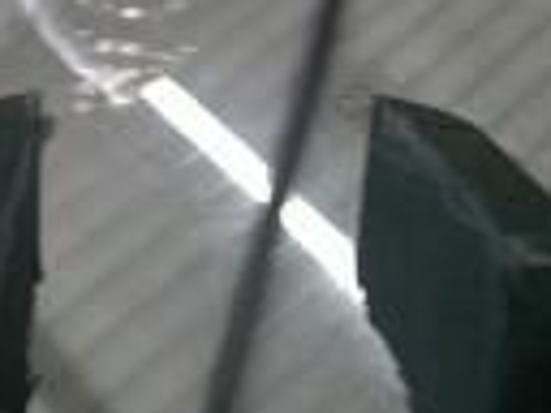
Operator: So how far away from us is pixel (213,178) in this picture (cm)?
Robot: 22.1 cm from the camera.
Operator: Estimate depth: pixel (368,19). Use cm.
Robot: Close to 23.9 cm.
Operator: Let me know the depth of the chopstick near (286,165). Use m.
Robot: Its depth is about 0.223 m.
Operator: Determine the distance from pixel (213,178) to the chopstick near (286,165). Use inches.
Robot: Around 0.7 in.
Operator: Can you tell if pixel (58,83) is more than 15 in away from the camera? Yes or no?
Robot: no
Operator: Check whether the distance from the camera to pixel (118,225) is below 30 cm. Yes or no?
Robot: yes
